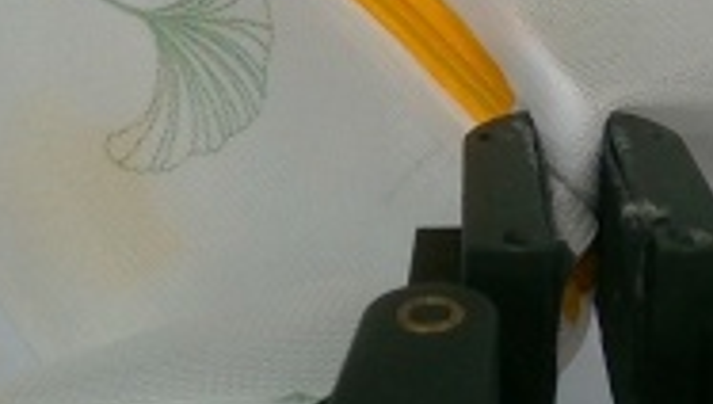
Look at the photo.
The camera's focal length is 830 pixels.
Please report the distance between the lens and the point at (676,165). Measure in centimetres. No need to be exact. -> The point at (676,165) sits about 9cm away.
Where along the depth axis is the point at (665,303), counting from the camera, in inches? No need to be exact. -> About 3in.
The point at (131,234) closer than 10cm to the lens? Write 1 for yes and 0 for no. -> 0
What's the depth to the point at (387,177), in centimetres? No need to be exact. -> About 16cm.
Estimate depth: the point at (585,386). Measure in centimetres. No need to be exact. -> 13cm.
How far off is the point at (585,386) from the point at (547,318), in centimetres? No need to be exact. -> Close to 6cm.
